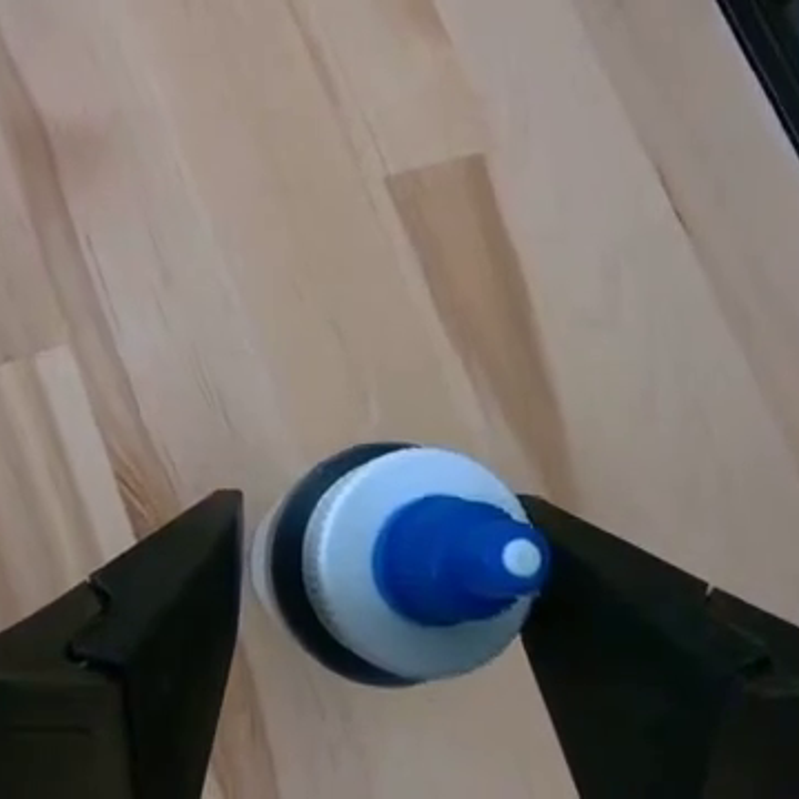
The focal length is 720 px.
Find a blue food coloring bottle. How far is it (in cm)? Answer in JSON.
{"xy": [407, 587], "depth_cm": 8.4}
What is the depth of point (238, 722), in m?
0.167
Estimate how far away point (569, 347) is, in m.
0.200
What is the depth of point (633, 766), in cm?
7.1
